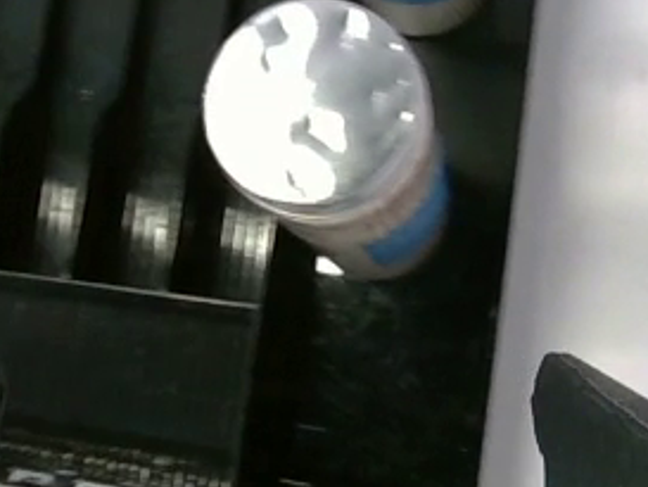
Could you check which is nearer to the camera, the spot at pixel [632, 5] or the spot at pixel [264, 65]?
Answer: The spot at pixel [264, 65]
camera to the spot at pixel [582, 473] longer than camera to the spot at pixel [148, 298]? Write 1 for yes and 0 for no.
Answer: 0
What depth does the camera see the spot at pixel [46, 248] at? I need it in centimetres.
Answer: 40cm
Depth to the spot at pixel [490, 162], please. I need it in centimetres.
Answer: 38cm
Please verify whether the lens is less than 80cm from the spot at pixel [623, 15]. Write 1 for yes and 0 for no.
Answer: 1
Estimate the distance that separates the spot at pixel [264, 65] and the spot at pixel [148, 298]. I need it in centimetres.
Answer: 16cm
